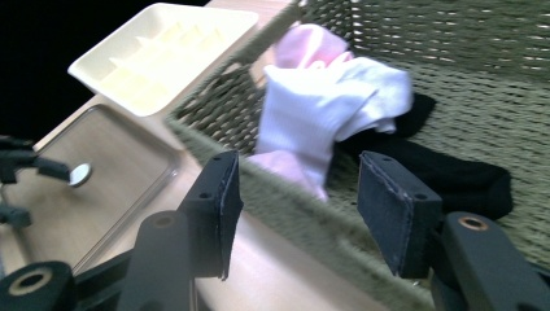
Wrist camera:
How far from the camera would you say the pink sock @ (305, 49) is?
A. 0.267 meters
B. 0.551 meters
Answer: A
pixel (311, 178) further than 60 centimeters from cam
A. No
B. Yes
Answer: A
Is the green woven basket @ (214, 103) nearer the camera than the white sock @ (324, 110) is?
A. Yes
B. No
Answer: B
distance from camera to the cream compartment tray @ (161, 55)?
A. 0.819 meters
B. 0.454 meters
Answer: B
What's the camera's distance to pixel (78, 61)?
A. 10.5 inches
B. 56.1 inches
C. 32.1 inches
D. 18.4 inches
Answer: D
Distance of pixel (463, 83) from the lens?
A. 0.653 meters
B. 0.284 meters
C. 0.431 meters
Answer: B
